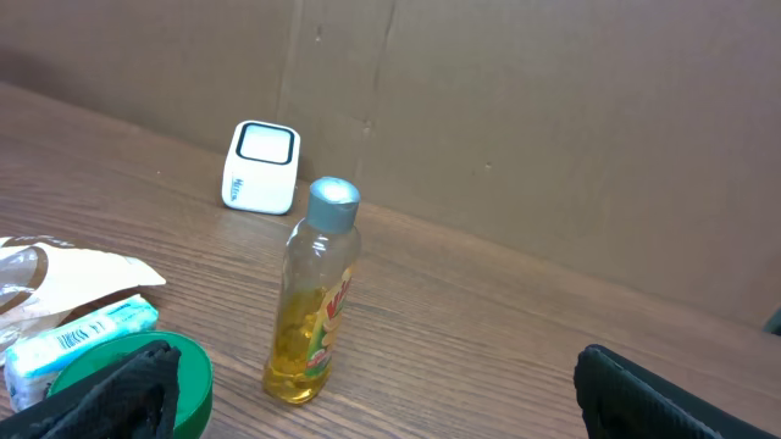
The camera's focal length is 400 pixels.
(1) The white barcode scanner width? Give it in meters.
Solution: 0.090 meters
(2) Depth-wise, the yellow oil bottle or the green-lidded jar: which comes first?
Solution: The green-lidded jar, it seems.
(3) open gripper how much for the yellow oil bottle? Give it in meters.
Solution: 0.040 meters wide.
(4) Estimate the distance from the camera to the white barcode scanner. Give it in meters.
Solution: The white barcode scanner sits about 0.506 meters away.
